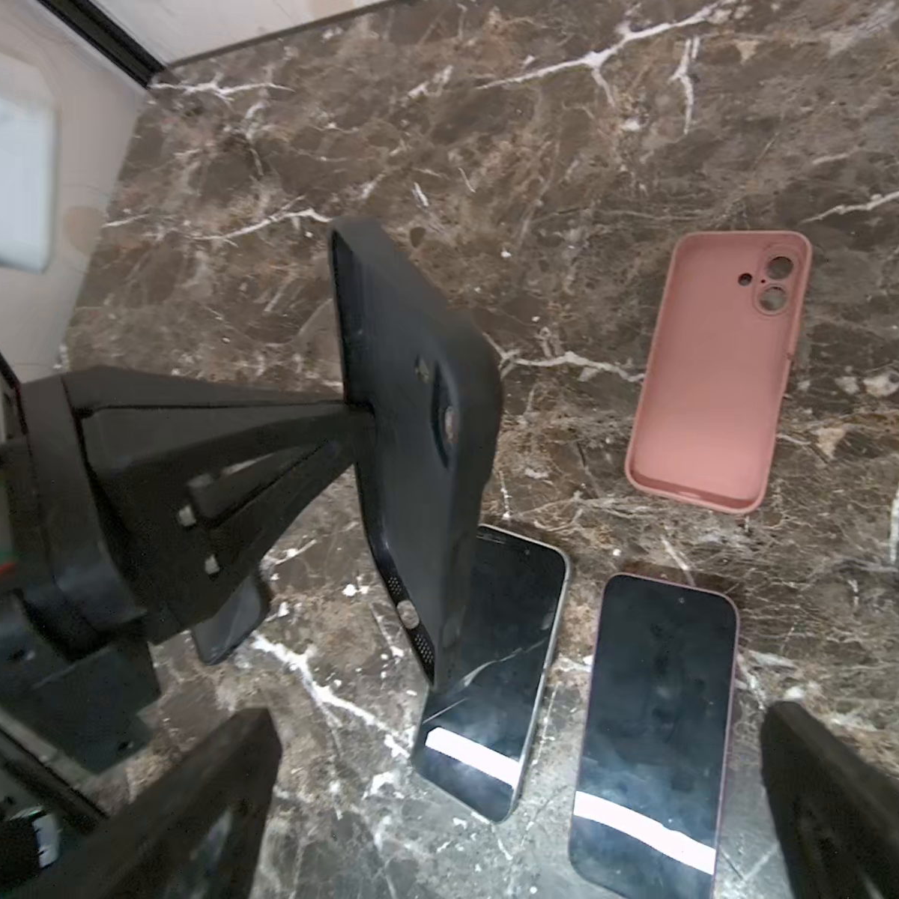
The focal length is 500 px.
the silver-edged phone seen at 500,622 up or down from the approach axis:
down
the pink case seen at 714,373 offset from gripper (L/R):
right by 0.115 m
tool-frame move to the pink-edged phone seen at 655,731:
right by 0.072 m, down by 0.150 m, forward by 0.105 m
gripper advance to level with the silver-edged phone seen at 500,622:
0.162 m
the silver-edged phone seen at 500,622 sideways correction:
left by 0.008 m
